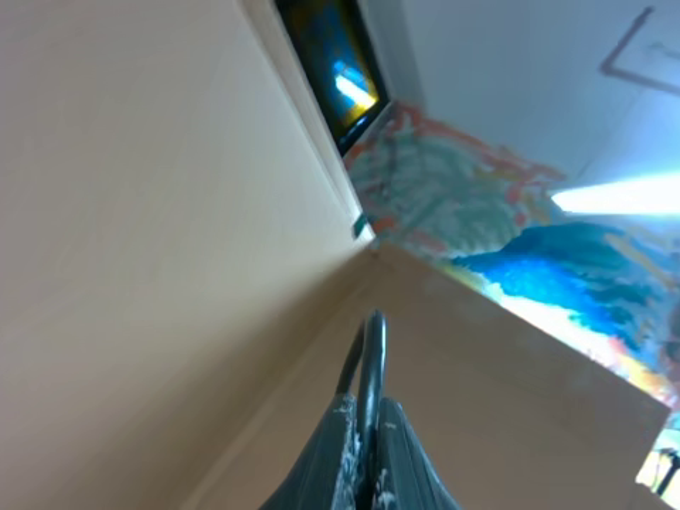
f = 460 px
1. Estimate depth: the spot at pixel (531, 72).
209.8 cm, roughly.
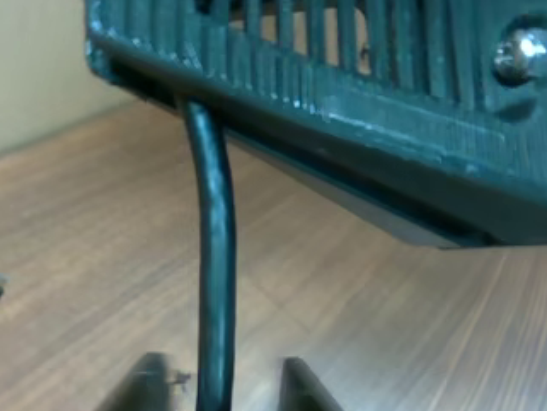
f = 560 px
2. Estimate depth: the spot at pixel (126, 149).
66.8 cm, roughly.
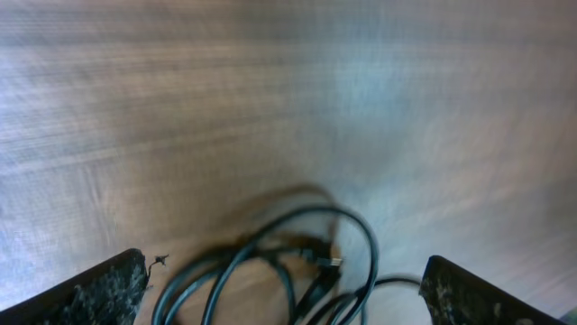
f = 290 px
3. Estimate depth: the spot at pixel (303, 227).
20.1 cm, roughly.
